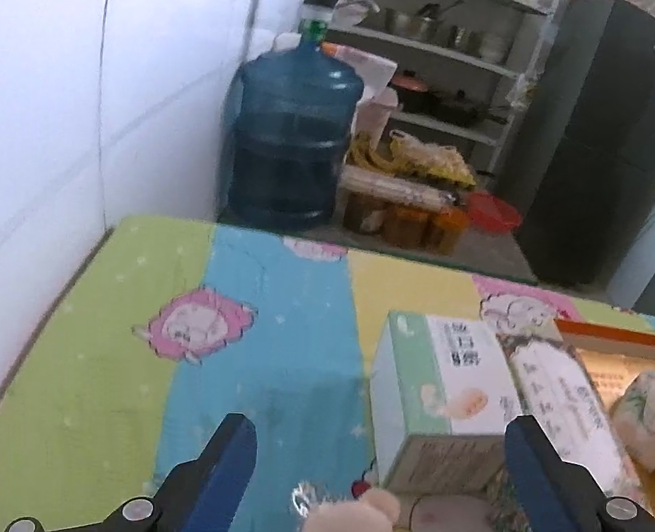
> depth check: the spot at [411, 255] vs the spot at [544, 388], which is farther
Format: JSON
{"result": "spot at [411, 255]"}
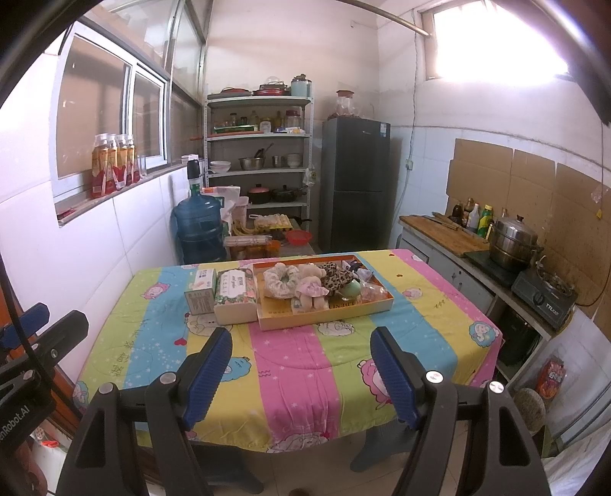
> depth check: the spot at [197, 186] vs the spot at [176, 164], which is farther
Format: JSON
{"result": "spot at [176, 164]"}
